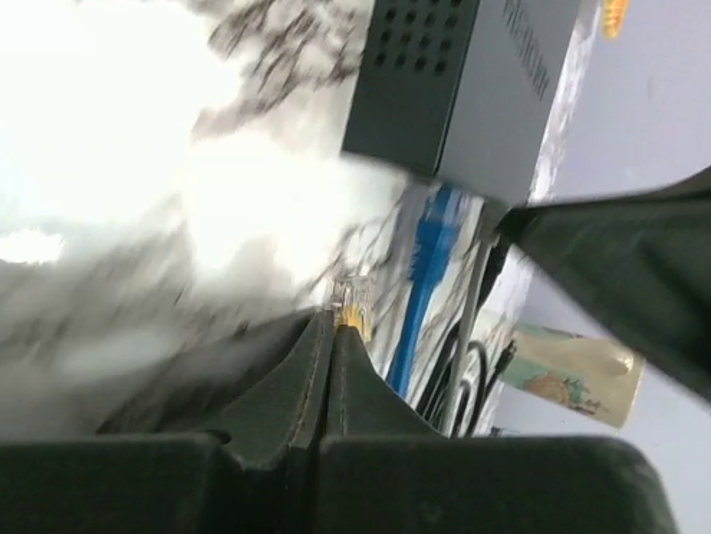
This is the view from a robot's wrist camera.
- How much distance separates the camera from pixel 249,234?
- 112 mm
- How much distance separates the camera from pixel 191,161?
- 91 mm
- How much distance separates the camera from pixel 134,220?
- 83 mm
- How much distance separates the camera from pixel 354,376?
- 104 mm
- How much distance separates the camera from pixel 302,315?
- 142 mm
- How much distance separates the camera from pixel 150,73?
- 78 mm
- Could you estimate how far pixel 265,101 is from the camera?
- 104 mm
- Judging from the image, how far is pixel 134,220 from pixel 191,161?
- 14 mm
